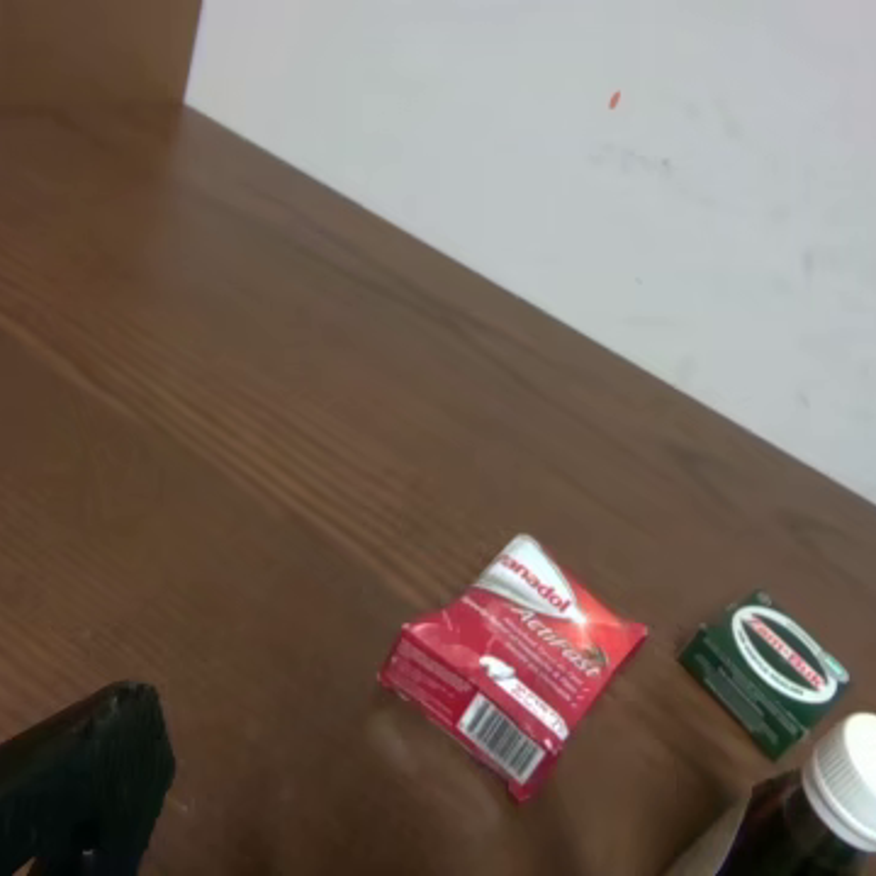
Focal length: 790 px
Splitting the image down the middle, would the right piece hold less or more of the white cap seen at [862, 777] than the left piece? more
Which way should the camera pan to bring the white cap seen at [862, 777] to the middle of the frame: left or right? right
